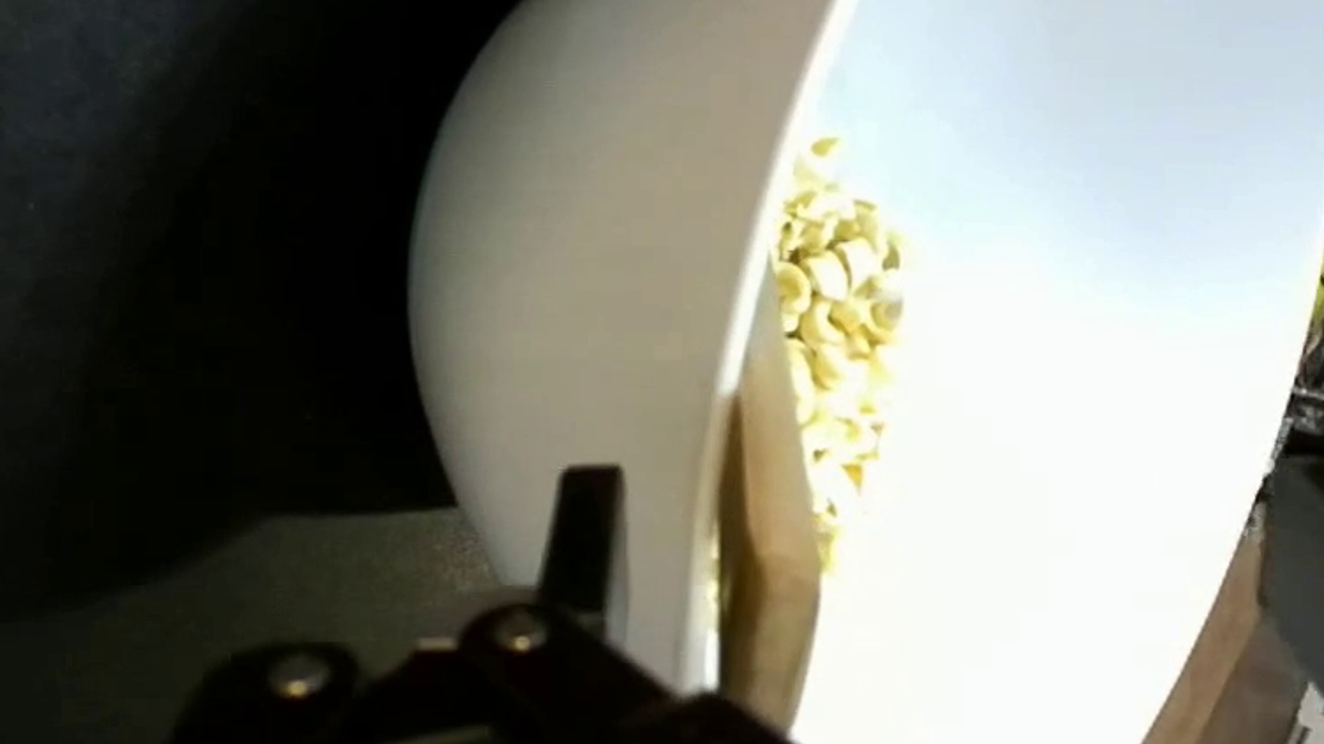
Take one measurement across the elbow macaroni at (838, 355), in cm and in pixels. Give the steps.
Real size ≈ 12.0 cm
Edges: (832, 138), (844, 520)
Apparent size = √((844 - 832)² + (520 - 138)²) = 382 px
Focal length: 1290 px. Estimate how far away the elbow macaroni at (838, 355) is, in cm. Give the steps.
Depth = focal length × real size / apparent size = 1290 × 12.0 / 382 = 40.5 cm
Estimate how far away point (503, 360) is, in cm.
23.5
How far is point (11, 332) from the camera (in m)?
0.259
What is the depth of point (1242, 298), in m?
0.387
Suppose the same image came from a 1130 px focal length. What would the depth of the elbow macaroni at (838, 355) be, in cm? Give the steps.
Depth = focal length × real size / apparent size = 1130 × 12.0 / 382 = 35.5 cm
